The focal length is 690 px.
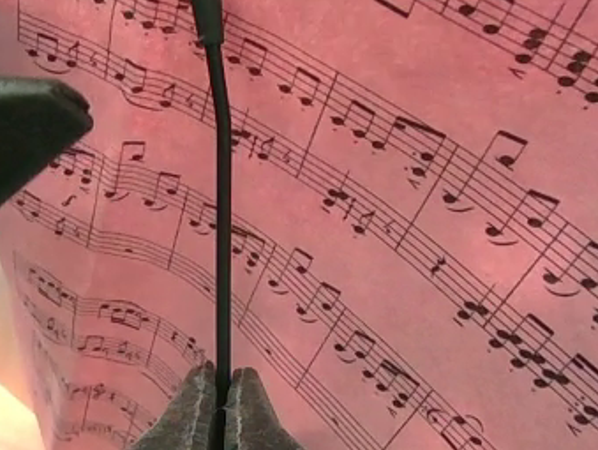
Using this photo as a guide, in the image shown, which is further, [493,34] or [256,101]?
[256,101]

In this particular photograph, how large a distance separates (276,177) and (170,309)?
5.9cm

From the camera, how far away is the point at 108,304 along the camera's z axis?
195mm

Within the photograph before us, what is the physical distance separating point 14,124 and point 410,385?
0.10 metres

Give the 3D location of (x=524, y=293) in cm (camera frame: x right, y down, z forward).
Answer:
(4.1, 1.3, 12.8)

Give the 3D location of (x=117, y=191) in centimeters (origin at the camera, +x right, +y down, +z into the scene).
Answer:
(-4.6, -0.8, 17.4)

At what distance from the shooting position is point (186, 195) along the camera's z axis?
172 millimetres

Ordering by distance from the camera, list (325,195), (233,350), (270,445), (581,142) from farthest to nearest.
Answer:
(233,350) → (325,195) → (581,142) → (270,445)

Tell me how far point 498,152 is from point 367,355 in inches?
2.12

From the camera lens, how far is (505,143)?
12.5cm

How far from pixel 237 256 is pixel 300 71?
0.161 feet

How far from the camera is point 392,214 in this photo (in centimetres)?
14.1

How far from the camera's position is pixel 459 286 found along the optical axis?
136 mm

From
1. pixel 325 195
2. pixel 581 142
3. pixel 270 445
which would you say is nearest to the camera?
pixel 270 445

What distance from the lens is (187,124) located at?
0.16 meters

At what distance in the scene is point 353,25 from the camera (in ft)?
0.44

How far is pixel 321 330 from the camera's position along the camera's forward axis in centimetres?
15.9

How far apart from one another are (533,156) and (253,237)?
0.07m

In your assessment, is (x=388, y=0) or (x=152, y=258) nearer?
(x=388, y=0)

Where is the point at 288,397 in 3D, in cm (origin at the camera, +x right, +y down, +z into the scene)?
(-0.3, 4.4, 17.1)

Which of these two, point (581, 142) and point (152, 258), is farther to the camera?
point (152, 258)

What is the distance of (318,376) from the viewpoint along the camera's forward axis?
6.44 inches

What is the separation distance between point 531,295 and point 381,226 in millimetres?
32
